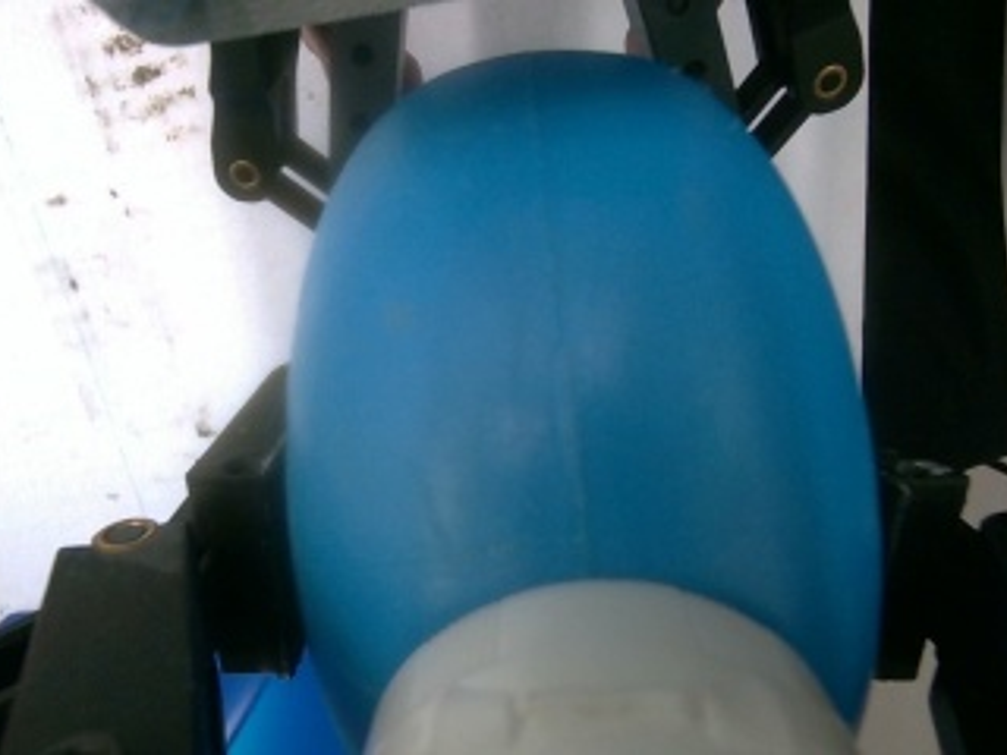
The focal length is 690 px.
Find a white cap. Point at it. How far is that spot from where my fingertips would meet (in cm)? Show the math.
Where the fingertips would meet: pixel (533, 423), depth ≈ 11.4 cm
White cap: pixel (593, 668), depth ≈ 5.3 cm
Ahead = object depth - fingertip depth = 5.3 - 11.4 = -6.1 cm
Right of the fingertips ≈ 0.0 cm
Down from the fingertips ≈ 1.5 cm
Distance = √(ahead² + right² + down²) = √((-6.1)² + 0.0² + 1.5²) = 6.3 cm
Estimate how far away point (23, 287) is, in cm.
27.0
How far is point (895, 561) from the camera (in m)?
0.080
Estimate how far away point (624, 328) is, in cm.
6.6
